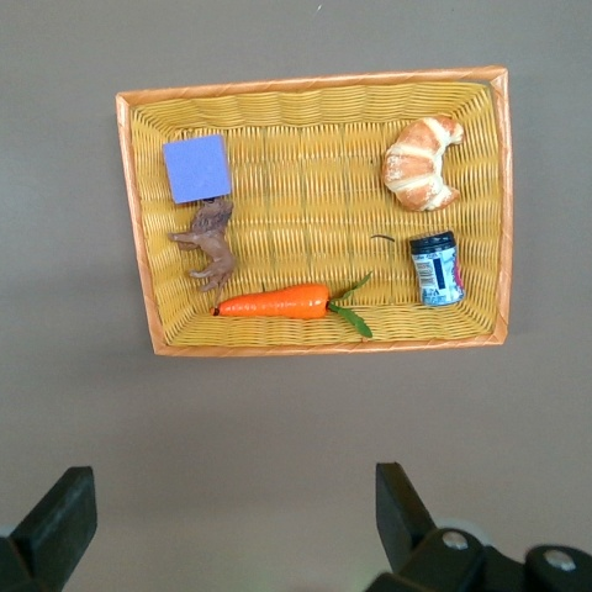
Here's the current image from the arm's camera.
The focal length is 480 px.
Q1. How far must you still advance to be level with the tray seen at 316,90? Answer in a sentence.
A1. Counting only the direction the gripper points, the tray seen at 316,90 is ahead of the jaw tips by 34.2 cm.

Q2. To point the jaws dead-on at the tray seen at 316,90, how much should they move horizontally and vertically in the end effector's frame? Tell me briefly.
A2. It's 6.1 cm to the right and 23.0 cm up.

